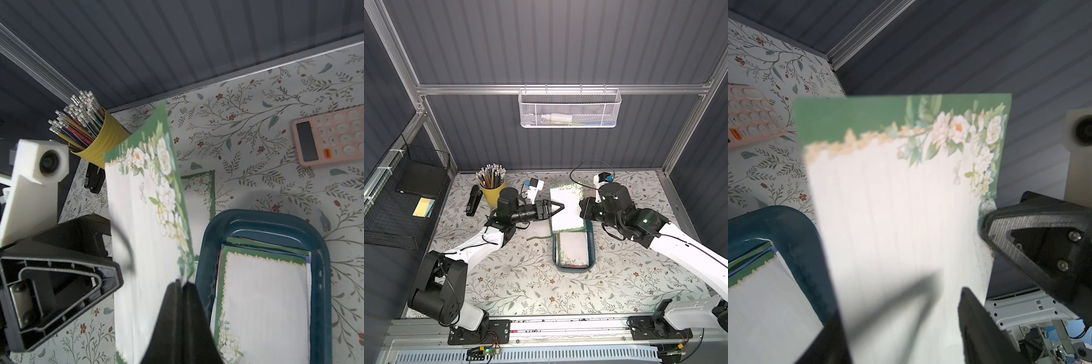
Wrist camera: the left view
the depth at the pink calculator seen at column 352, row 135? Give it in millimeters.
Approx. 319 mm.
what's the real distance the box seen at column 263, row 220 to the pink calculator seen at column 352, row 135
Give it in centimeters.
Approx. 19 cm.
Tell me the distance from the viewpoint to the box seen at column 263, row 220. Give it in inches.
Approx. 12 in.
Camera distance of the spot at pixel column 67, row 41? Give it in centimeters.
Approx. 54 cm.
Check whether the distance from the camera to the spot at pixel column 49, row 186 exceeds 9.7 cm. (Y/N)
Y.
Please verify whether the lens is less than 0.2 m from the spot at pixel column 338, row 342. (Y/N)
N.
